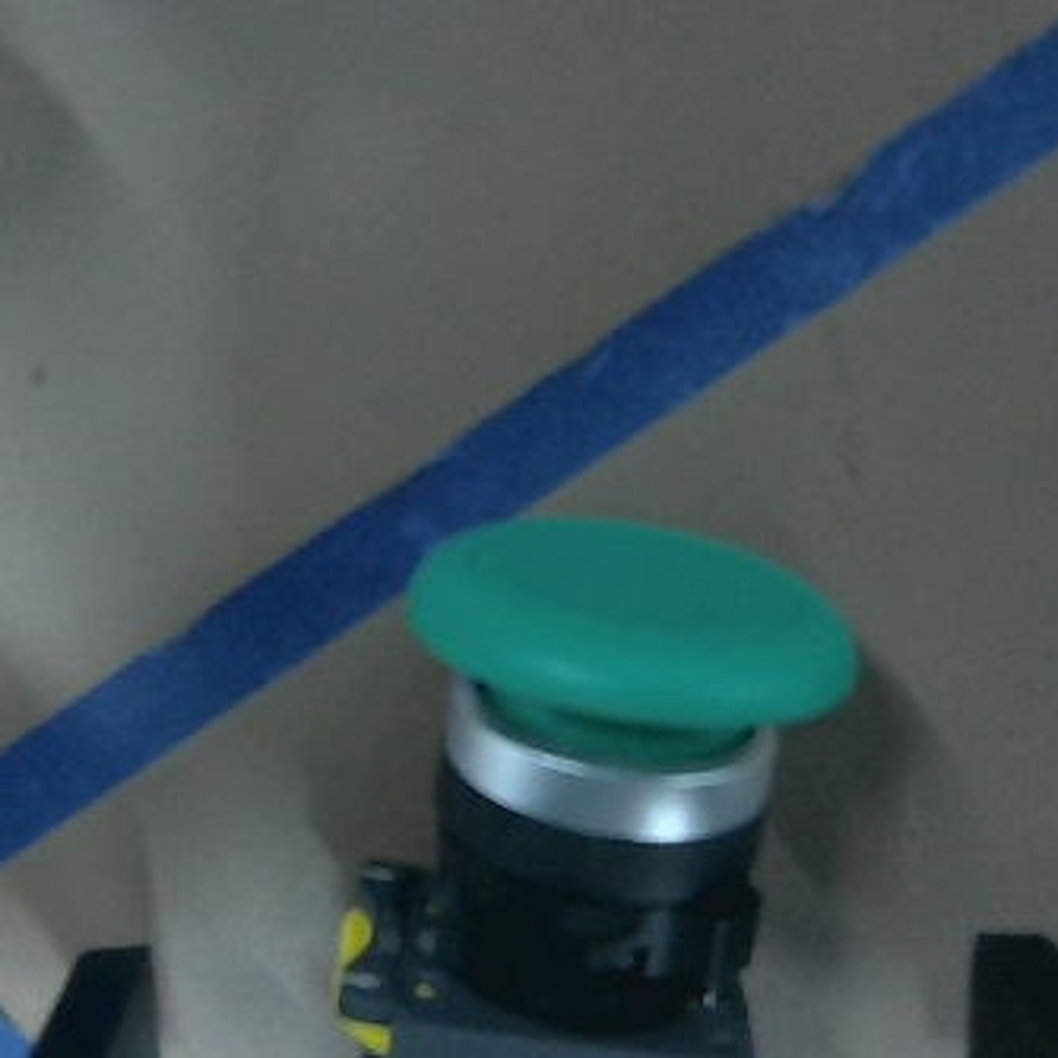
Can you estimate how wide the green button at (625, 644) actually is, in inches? 1.5 inches.
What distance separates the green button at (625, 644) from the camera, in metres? 0.116 metres.
